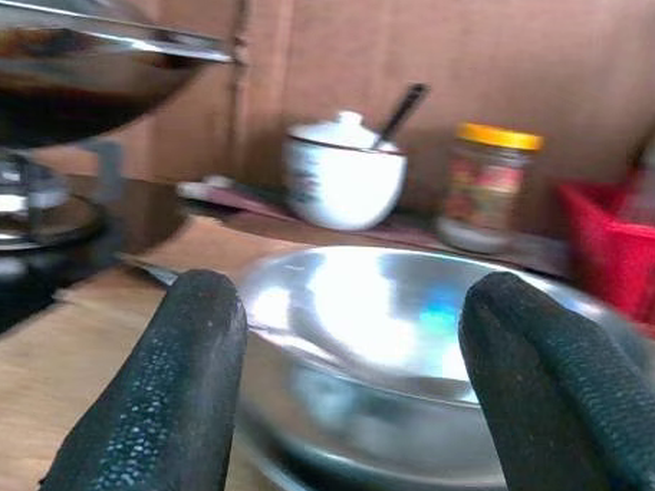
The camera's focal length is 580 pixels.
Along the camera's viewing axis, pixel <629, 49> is 56.9 cm out.
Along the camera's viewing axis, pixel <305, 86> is 65.0 cm out.
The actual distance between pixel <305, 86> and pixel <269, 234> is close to 21.4 cm.
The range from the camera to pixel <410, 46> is 61.5 cm.
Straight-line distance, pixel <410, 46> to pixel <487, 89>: 9.2 cm.
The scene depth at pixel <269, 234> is 51.9 cm.
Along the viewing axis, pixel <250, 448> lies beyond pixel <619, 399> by 11.6 cm.
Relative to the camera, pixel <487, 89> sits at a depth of 60.8 cm.
